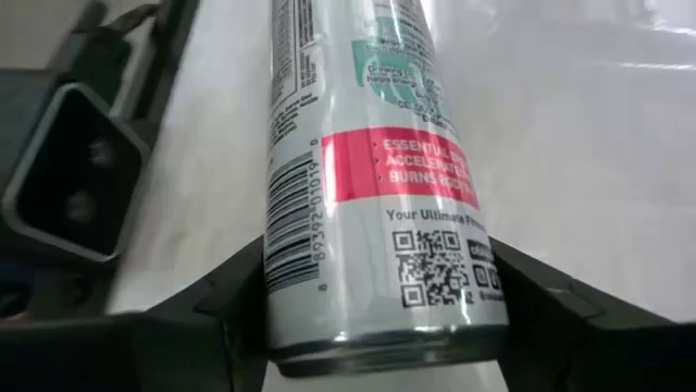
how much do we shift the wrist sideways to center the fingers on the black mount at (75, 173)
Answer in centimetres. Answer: Best guess: 8.6cm to the left.
